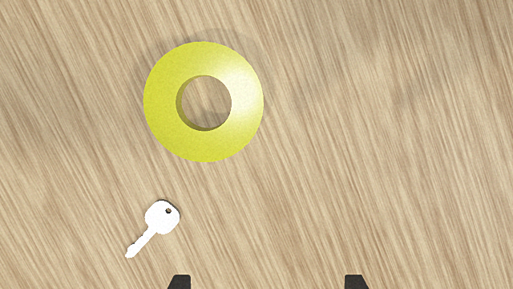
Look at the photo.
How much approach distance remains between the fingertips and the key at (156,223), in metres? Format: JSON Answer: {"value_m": 0.107}
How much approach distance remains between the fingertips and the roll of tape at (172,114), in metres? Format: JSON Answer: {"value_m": 0.092}
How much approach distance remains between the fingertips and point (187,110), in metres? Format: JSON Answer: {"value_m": 0.112}
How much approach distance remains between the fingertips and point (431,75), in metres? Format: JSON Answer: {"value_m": 0.120}
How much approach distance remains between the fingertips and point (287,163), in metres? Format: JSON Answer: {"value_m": 0.115}
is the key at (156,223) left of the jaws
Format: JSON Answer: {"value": true}
